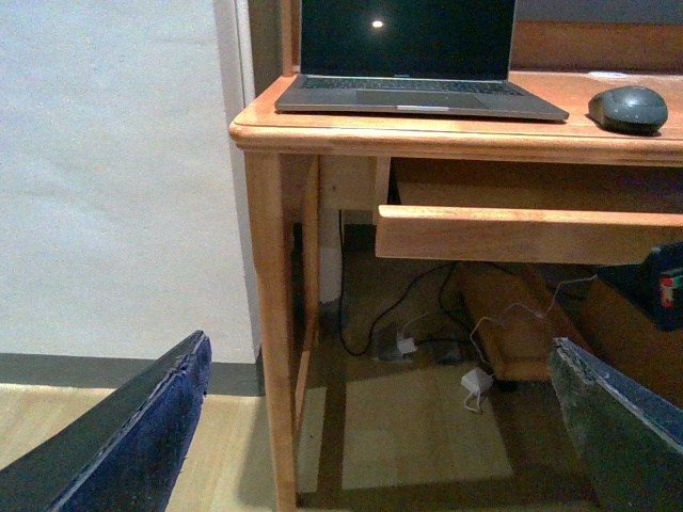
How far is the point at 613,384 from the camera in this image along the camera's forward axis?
0.266ft

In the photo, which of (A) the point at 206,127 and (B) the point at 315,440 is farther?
(B) the point at 315,440

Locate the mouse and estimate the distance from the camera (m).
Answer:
(626, 108), 0.407 m

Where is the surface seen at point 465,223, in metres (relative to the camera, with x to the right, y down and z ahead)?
(0.105, -0.032, 0.357)

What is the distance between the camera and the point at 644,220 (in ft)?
1.166

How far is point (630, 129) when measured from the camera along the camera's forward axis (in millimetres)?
409

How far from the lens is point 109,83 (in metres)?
0.670

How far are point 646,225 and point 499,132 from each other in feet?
0.481

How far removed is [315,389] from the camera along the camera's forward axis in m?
1.057

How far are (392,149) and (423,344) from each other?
2.888 feet

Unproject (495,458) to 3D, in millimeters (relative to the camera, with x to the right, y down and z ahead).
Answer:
(333, 422, 910)

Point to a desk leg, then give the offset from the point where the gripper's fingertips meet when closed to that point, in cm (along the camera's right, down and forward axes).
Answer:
(280, 319), offset (-8.5, 5.1, 43.4)

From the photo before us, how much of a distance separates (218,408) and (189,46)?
77.3cm

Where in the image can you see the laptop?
[411, 53]

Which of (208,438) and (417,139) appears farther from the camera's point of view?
(208,438)

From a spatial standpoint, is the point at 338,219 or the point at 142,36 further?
the point at 338,219

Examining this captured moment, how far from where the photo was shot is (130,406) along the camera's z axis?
0.072 meters

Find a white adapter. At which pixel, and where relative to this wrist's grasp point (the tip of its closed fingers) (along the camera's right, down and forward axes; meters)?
[475, 381], offset (0.325, 0.275, 0.954)

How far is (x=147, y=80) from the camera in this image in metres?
0.668

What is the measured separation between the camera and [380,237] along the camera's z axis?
1.219 feet

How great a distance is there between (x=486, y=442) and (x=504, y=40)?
2.621 ft
